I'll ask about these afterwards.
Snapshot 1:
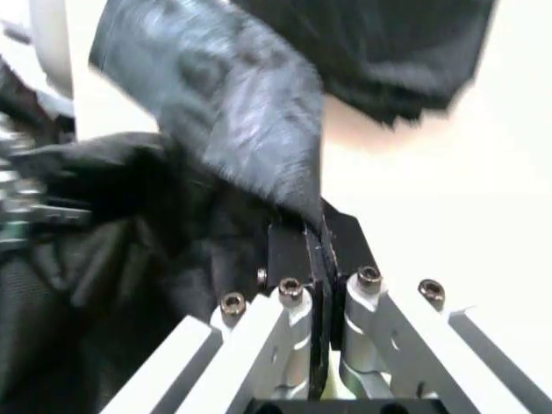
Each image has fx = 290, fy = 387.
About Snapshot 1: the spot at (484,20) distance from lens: 302 mm
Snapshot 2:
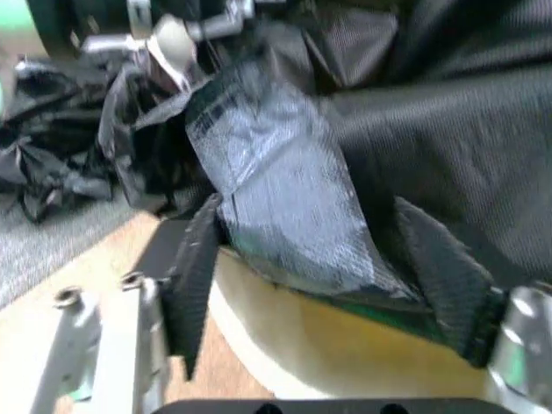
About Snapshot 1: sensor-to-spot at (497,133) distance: 356 mm
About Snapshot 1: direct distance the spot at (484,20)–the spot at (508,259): 241 mm
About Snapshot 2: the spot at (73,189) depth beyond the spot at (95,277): 104 mm
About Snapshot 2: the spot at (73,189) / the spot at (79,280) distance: 205 mm
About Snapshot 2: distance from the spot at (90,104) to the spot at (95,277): 367 mm
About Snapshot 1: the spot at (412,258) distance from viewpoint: 444 mm
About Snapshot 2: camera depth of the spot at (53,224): 668 mm
